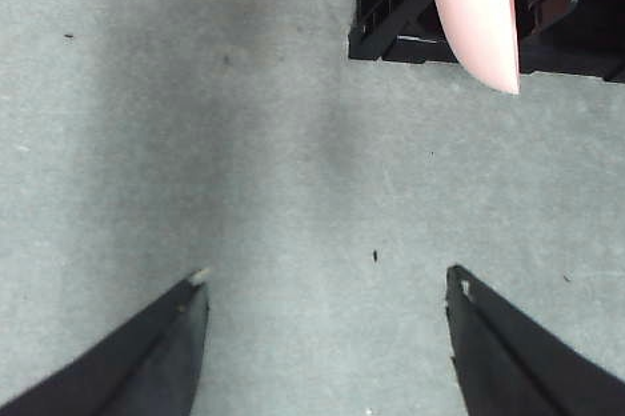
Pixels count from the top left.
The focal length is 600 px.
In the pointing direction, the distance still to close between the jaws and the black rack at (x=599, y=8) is 25 centimeters.
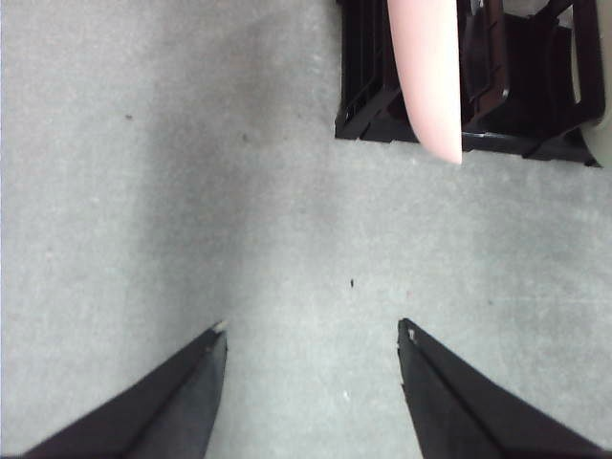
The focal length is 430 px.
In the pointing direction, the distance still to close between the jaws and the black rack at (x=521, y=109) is 24 centimeters.
